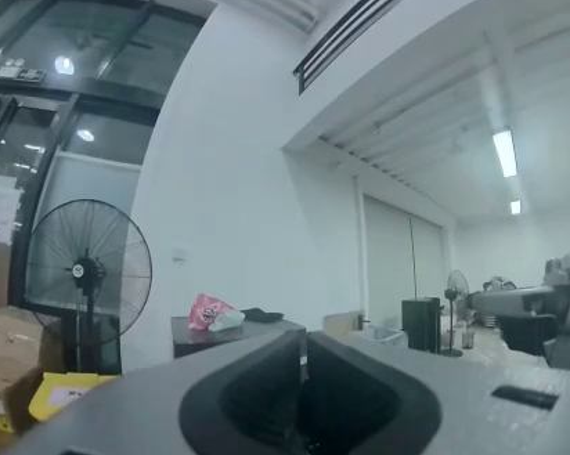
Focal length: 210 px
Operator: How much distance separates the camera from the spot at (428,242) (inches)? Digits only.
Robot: 152.4
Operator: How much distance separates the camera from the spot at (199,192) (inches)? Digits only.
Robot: 62.7
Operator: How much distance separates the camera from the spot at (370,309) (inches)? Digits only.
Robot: 98.3
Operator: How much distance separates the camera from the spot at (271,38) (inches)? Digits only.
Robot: 93.6
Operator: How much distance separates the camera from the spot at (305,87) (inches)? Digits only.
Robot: 87.3
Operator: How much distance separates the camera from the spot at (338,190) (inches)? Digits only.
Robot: 94.9
